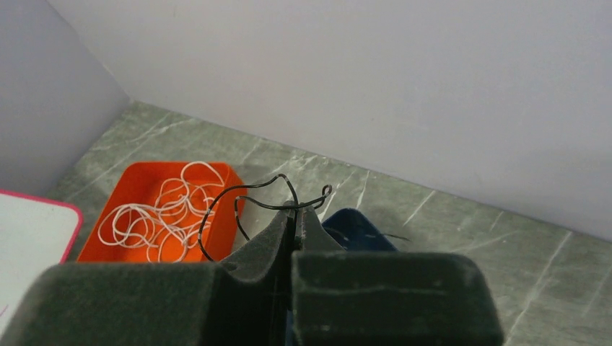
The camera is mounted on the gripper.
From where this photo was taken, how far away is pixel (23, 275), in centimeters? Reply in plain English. Measured from the camera, pixel (23, 275) is 41.1 cm away.
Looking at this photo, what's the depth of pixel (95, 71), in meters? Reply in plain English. The distance from the camera to pixel (95, 71) is 0.613 m.
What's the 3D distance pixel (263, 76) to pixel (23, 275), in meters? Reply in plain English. The segment joining pixel (263, 76) and pixel (23, 275) has a length of 0.412 m.
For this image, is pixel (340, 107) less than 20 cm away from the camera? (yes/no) No.
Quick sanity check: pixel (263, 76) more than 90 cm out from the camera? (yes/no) No.
